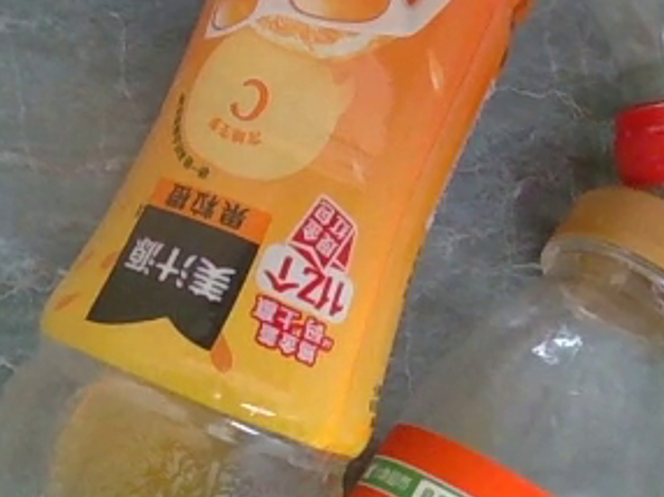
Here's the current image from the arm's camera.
What's the as-the-crow-flies distance from the surface at (356, 193) to the surface at (289, 409) in centimetres? Roughly is fine.
4 cm
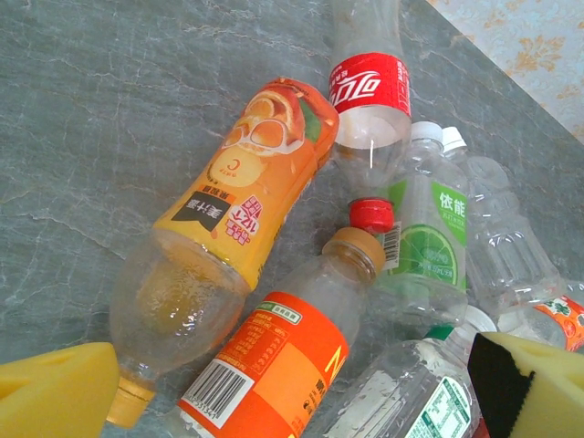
What's the as-the-crow-flies distance from the surface at (526, 307) to the surface at (136, 77) in centimetres? Roughly is fine.
33 cm
